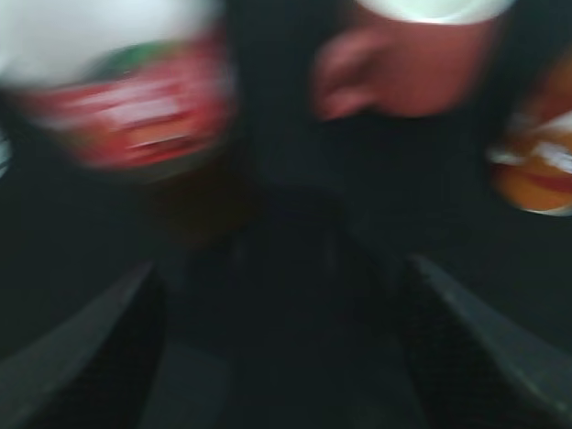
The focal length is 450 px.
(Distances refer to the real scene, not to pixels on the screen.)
Euclidean pixel column 266, row 238–pixel column 4, row 174 - 6.0in
depth reading for pixel column 419, row 116 - 9.9in
pixel column 4, row 174 distance to camera - 10.0in
depth reading for pixel column 297, row 316 - 8.7in
